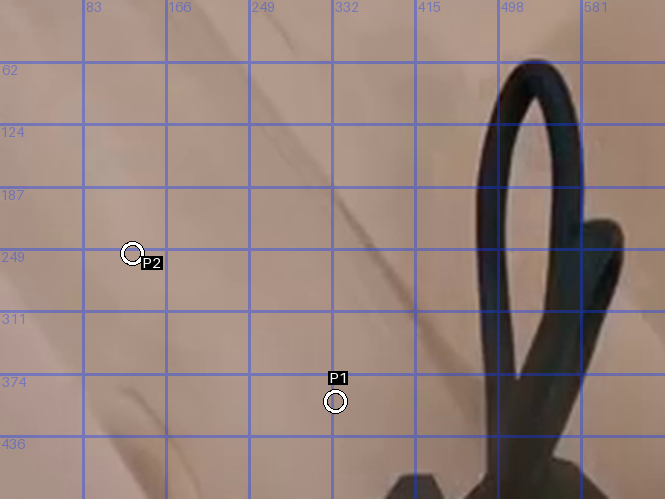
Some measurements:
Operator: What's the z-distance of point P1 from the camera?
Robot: It's roughly 0.255 meters from the lens.
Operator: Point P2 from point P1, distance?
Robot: Somewhere around 0.072 meters.
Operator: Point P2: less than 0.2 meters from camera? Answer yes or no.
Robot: No
